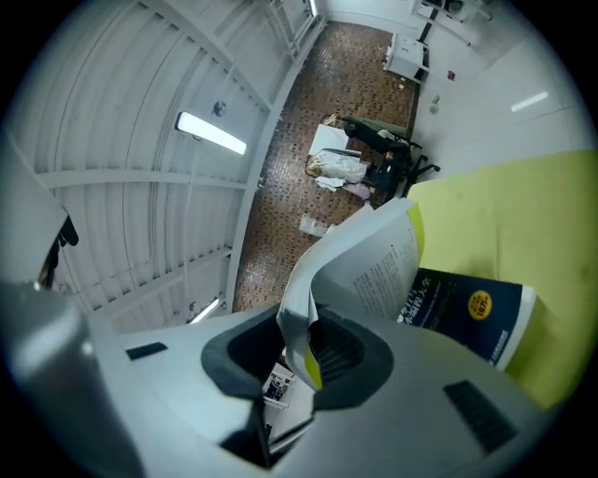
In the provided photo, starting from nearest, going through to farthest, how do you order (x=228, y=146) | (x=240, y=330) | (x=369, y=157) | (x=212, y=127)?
(x=240, y=330), (x=212, y=127), (x=228, y=146), (x=369, y=157)

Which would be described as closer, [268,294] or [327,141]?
[327,141]

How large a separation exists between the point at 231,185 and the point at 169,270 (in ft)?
5.787

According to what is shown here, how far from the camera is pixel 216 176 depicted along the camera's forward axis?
6.823ft

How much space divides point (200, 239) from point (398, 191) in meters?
3.269

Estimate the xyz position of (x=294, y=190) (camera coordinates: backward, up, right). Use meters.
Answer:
(-2.484, 0.828, -0.077)

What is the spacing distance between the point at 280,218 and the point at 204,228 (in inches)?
56.18

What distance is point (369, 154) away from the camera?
2.006m

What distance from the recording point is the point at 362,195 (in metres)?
1.818

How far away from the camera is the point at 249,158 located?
2.525 metres

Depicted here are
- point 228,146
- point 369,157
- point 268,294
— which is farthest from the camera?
point 268,294

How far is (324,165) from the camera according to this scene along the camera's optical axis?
1.882m

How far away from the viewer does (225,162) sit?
6.991 feet

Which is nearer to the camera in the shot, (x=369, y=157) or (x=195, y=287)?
(x=369, y=157)

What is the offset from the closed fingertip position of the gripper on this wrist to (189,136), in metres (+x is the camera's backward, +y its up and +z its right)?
(-1.191, 1.329, -1.395)

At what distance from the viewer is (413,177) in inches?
58.12

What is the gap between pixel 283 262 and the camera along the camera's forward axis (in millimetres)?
2822

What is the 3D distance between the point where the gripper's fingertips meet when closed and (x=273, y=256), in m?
2.812

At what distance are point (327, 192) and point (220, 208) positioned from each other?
2029 mm

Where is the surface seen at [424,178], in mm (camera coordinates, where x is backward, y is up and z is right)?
(-1358, 732, 1591)

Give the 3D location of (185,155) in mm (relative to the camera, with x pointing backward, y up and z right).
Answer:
(-1383, 1054, -1474)

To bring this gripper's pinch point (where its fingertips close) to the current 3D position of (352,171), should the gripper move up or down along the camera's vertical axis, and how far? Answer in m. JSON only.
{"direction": "up", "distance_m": 0.936}

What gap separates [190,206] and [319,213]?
211.6cm

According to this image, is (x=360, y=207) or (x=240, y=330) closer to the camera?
(x=240, y=330)

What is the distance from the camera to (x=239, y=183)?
249.4 centimetres

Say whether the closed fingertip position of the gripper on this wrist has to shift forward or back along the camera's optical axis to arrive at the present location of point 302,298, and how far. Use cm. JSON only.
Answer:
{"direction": "back", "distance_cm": 2.7}

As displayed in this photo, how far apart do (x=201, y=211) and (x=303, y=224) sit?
173.3 cm
